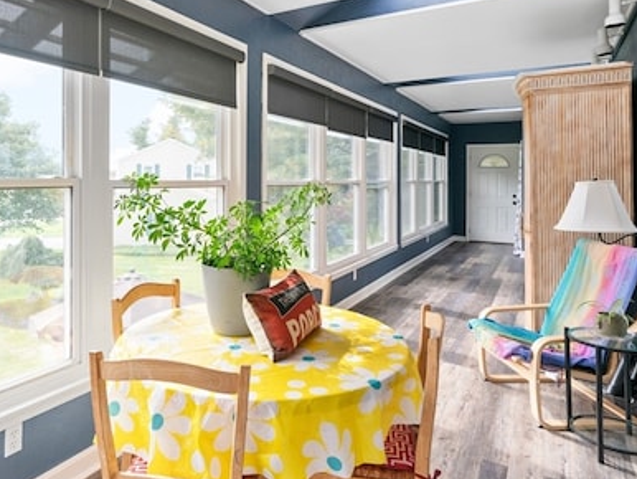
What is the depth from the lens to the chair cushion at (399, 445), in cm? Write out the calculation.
Edge pixels: (401, 424), (401, 471)
Actual size across the line of sight: about 15.1 cm
Size in pixels = 471 - 424 = 47 px
Focal length: about 510 px
Depth = focal length * actual size / size in pixels = 510 * 15.1 / 47 = 163.9 cm
